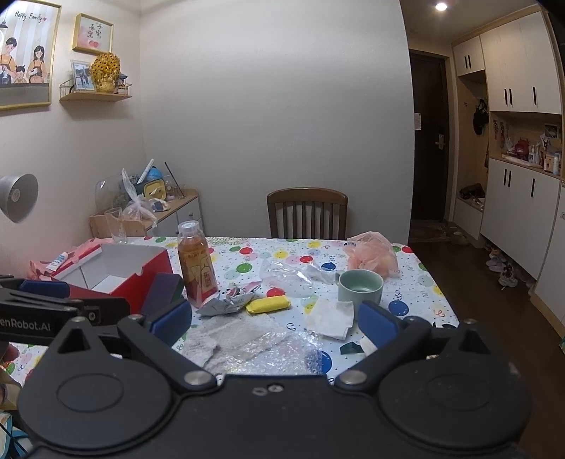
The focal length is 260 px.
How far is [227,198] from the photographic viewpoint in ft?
4.955

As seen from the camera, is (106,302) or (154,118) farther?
(154,118)

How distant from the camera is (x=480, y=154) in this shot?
2.236m

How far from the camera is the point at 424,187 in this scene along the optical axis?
271.9 centimetres

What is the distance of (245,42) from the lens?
44.99 inches

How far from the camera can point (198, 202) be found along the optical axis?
1.506 metres

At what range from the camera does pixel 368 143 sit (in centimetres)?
128.9

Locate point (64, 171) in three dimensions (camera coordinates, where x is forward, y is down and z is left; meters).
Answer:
(0.830, -0.296, 0.914)

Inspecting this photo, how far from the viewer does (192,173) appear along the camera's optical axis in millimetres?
1478

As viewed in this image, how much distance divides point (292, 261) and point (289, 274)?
0.074 m

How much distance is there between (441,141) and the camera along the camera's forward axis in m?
2.484

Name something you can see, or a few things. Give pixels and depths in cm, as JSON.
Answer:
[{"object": "grey-white knit cloth", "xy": [226, 334], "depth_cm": 45.1}, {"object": "yellow sponge", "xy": [267, 304], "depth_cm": 51.2}]

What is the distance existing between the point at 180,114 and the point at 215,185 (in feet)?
1.609

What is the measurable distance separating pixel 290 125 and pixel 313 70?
33.9cm

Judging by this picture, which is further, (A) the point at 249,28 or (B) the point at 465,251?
(B) the point at 465,251

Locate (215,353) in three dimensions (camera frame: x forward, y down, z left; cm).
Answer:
(40.6, 18.9, 10.4)

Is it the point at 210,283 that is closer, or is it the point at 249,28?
the point at 210,283

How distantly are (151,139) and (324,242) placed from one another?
4.188 feet
